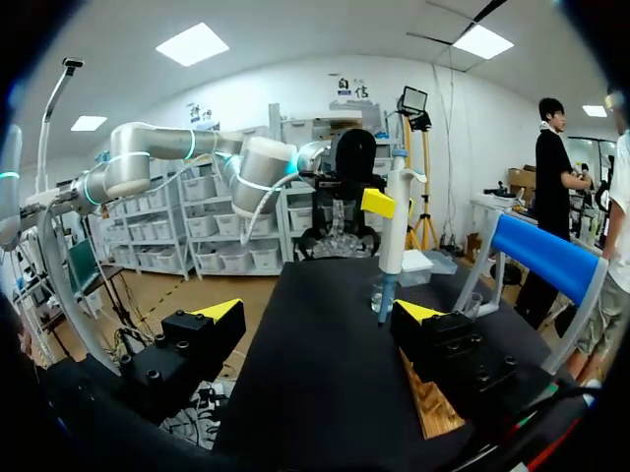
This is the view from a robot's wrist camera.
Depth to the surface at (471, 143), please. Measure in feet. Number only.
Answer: 6.8
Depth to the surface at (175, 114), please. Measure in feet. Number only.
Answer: 7.0
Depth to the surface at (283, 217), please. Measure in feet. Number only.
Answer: 6.4
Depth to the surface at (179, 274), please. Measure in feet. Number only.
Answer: 7.6
